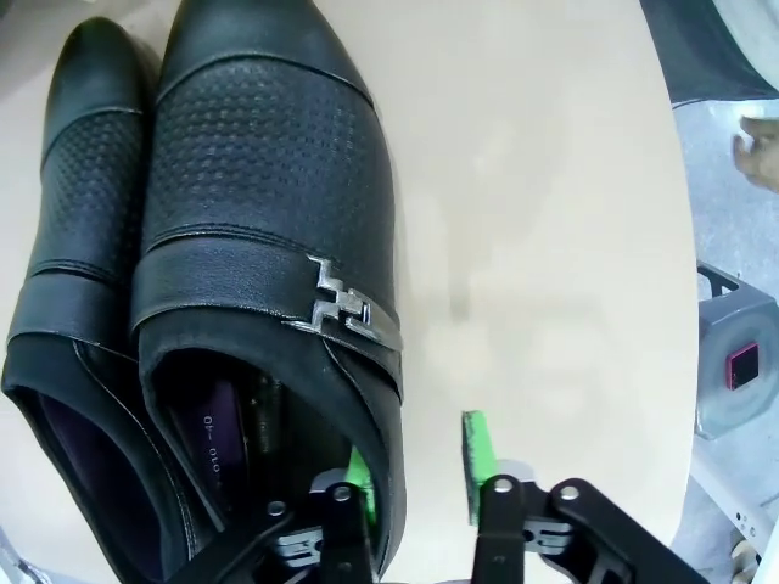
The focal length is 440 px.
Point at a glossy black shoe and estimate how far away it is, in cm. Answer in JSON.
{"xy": [265, 325], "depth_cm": 11.8}
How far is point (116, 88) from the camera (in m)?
0.155
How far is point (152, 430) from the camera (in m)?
0.137
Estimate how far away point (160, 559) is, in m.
0.145
